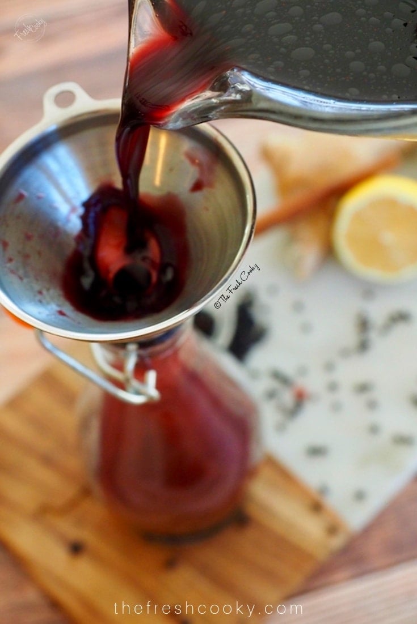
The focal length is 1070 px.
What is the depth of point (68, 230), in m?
0.43
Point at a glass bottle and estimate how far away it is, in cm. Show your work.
Pixel: (173, 436)
Edges: (169, 538), (177, 328)
Apparent size = sqrt((177 - 169)**2 + (538 - 328)**2) = 210 px
Physical size ~ 10.0 cm
Depth = focal length * physical size / apparent size = 1070 * 10.0 / 210 = 51.0 cm
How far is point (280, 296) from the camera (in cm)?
64.1
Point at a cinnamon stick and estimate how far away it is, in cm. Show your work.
Pixel: (320, 194)
Edges: (255, 227), (400, 157)
Apparent size = sqrt((400 - 255)**2 + (227 - 157)**2) = 161 px
Physical size ~ 9.8 cm
Depth = focal length * physical size / apparent size = 1070 * 9.8 / 161 = 65.1 cm
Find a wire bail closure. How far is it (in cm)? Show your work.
Pixel: (116, 374)
Edges: (37, 337), (159, 394)
Apparent size = sqrt((159 - 37)**2 + (394 - 337)**2) = 135 px
Physical size ~ 5.8 cm
Depth = focal length * physical size / apparent size = 1070 * 5.8 / 135 = 46.0 cm
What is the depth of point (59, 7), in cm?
72.5
